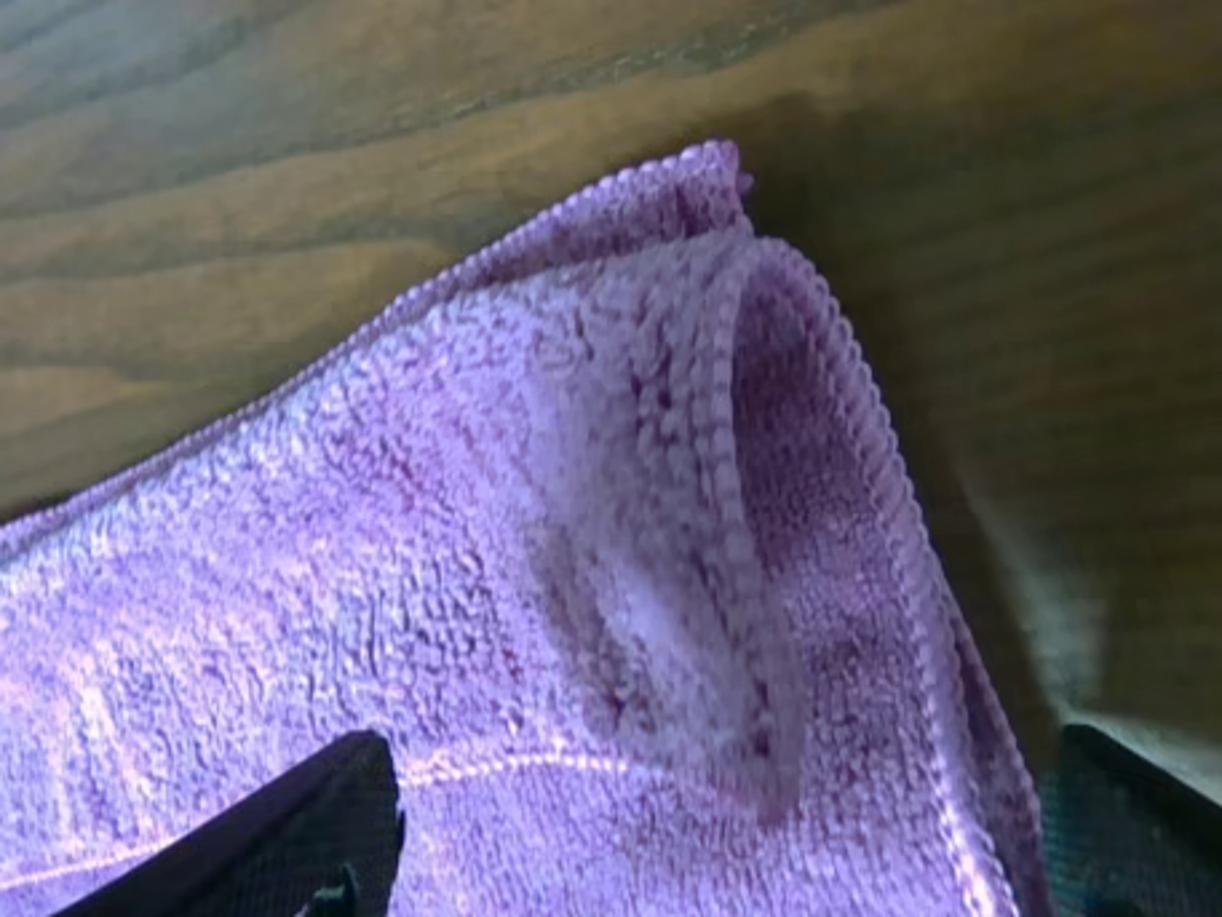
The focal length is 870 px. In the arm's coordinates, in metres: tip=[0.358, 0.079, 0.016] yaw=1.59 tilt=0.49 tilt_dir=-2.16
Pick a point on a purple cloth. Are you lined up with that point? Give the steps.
Purple cloth: at (541, 549)
Where the gripper would land: (790, 700)
Gap right in the picture ≈ -0.028 m
Gap up in the picture ≈ 0.024 m
Picture right, in the arm's axes = (cos(yaw), sin(yaw)) = (cos(1.59), sin(1.59)) = (-0.019, 1.000)
Picture up, in the arm's axes = (-sin(yaw), cos(yaw)) = (-1.000, -0.019)
Move = gap right * picture right + gap up * picture up = -0.028 * (-0.019, 1.000) + 0.024 * (-1.000, -0.019) = (-0.023, -0.028) m
Target = tip + move = (0.358, 0.079) + (-0.023, -0.028) = (0.335, 0.051) m
Length of the move = sqrt((-0.023)^2 + (-0.028)^2) = 0.036 m
Lined up (within 0.02 m)? 0.036 >= 0.02, so no
